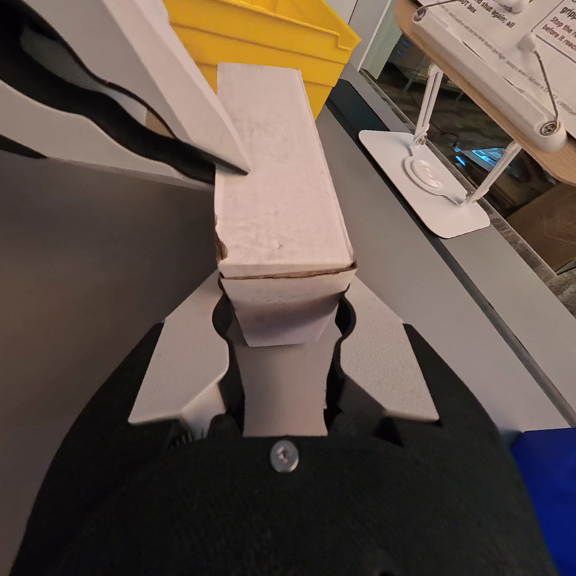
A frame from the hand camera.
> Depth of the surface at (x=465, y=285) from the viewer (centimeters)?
Its depth is about 30.1 cm.
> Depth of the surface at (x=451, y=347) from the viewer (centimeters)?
Its depth is about 24.5 cm.
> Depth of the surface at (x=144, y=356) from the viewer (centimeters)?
Its depth is about 7.8 cm.
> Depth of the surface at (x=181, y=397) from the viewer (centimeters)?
Its depth is about 6.5 cm.
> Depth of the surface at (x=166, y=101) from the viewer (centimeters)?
Its depth is about 7.1 cm.
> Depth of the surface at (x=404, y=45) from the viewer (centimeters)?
Its depth is about 273.2 cm.
